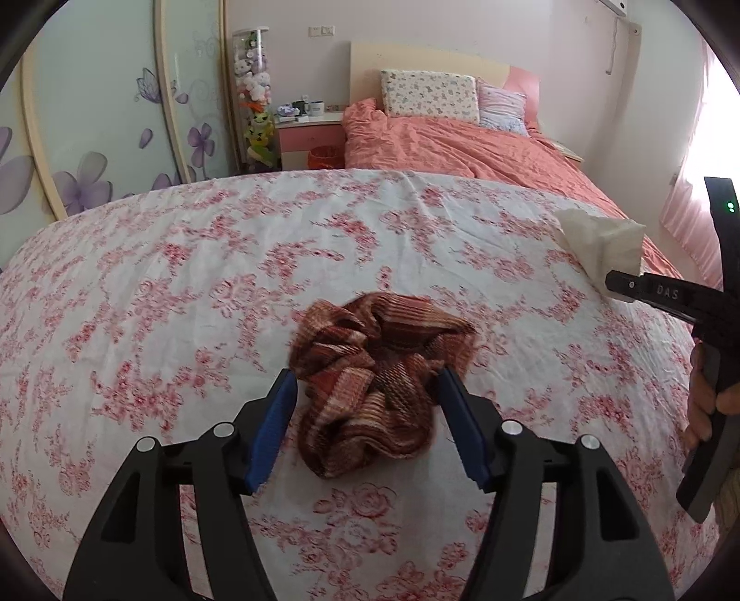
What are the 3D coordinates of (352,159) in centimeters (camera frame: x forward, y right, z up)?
(110.4, -6.8, 60.4)

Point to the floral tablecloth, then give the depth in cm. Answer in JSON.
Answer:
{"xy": [185, 287], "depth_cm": 18.0}

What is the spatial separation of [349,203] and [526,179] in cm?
115.6

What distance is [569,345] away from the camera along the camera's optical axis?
161mm

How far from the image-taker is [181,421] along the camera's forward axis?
117mm

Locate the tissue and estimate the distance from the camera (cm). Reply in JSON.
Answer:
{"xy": [601, 241], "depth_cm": 18.9}

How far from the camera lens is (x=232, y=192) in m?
0.277

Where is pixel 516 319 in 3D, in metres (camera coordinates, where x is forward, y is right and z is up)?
(0.175, 0.100, -0.012)

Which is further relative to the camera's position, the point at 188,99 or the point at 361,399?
the point at 188,99

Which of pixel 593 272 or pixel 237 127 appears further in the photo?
pixel 237 127

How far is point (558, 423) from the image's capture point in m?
0.125

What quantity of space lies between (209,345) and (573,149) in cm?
320.8

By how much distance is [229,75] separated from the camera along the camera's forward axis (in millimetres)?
1349

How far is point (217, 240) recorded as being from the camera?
217mm

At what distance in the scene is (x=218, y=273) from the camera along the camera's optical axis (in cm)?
19.0

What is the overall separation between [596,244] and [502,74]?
224.4 centimetres

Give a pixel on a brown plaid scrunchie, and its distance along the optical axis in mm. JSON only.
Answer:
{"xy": [375, 379], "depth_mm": 114}

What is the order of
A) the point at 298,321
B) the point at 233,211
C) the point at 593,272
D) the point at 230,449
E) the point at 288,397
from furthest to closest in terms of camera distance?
the point at 233,211, the point at 593,272, the point at 298,321, the point at 288,397, the point at 230,449

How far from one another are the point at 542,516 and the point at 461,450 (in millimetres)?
80

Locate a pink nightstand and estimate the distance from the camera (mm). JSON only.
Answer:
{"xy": [308, 139], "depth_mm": 1561}

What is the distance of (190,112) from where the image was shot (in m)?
1.077
